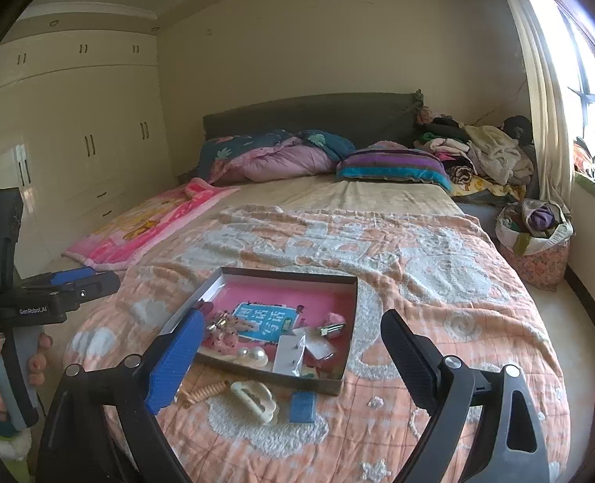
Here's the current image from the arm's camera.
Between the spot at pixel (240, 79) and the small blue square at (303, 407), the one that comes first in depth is the small blue square at (303, 407).
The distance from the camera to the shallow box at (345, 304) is four hundred twenty-five millimetres.
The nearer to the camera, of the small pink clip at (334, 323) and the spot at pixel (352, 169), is the small pink clip at (334, 323).
